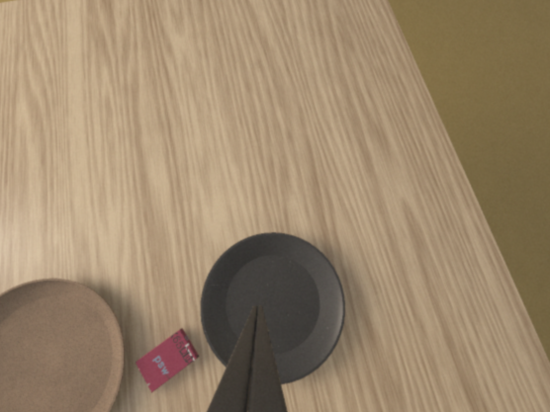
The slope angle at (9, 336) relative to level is 0 degrees.
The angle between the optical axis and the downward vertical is 17 degrees.
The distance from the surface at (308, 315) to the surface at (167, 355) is 18.3 cm.
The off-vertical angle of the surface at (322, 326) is 66 degrees.
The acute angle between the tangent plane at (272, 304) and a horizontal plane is 0 degrees.
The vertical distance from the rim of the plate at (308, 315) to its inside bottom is 1.4 cm.
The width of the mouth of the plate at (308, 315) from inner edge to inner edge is 17.9 cm.
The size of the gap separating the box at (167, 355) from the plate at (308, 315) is 2.4 cm.
